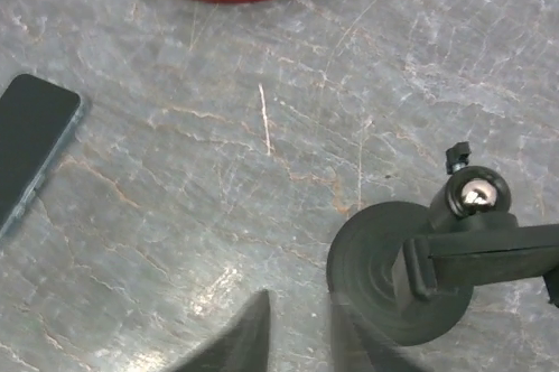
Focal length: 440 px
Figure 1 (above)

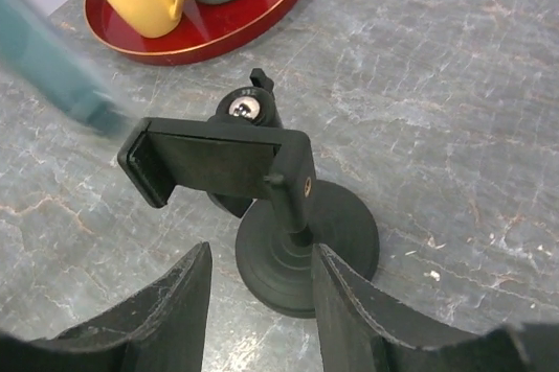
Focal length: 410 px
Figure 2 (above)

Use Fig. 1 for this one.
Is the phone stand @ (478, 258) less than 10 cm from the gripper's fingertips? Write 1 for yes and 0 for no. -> 1
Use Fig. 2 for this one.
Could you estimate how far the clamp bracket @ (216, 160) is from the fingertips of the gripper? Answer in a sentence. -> The separation between the fingertips and the clamp bracket @ (216, 160) measures 4.0 cm.
